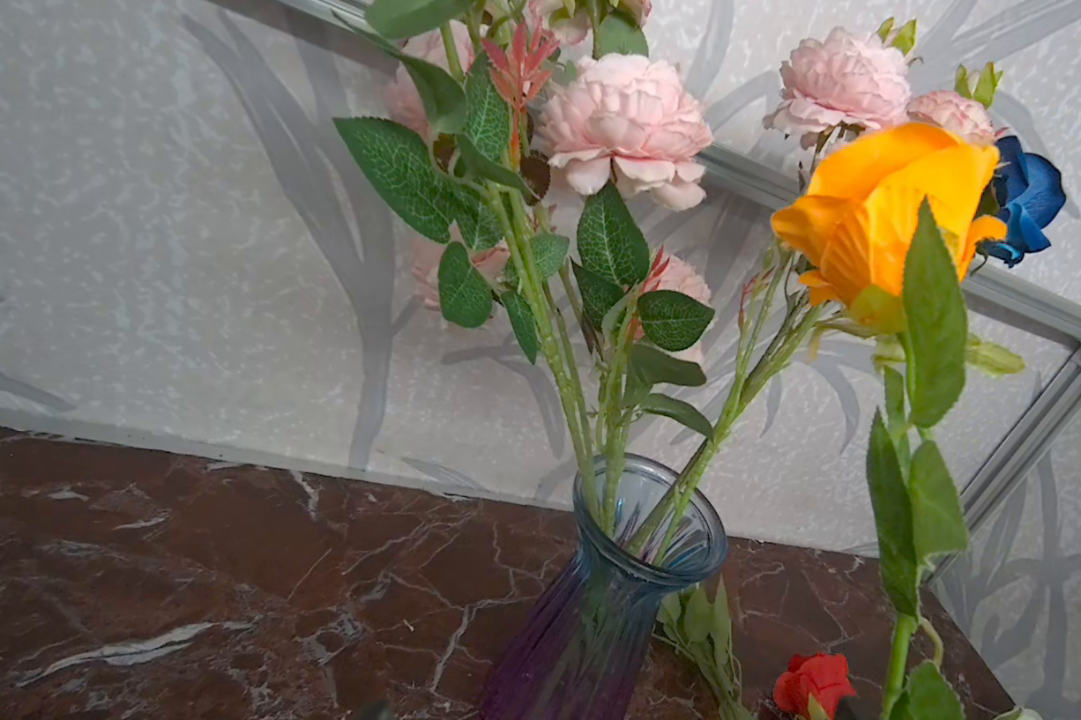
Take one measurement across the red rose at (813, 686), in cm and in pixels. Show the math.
Actual size ≈ 6.9 cm
Endpoints: (774, 688), (850, 685)
Size in pixels = √((850 − 774)² + (688 − 685)²) = 76 px
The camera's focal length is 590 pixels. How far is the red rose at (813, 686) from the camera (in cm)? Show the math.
Distance = focal length × actual size / size in pixels = 590 × 6.9 / 76 = 53.6 cm
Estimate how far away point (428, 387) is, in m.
0.60
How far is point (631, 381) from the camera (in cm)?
29.0
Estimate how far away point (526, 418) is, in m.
0.65
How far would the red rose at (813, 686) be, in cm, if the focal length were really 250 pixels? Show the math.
Distance = focal length × actual size / size in pixels = 250 × 6.9 / 76 = 22.7 cm
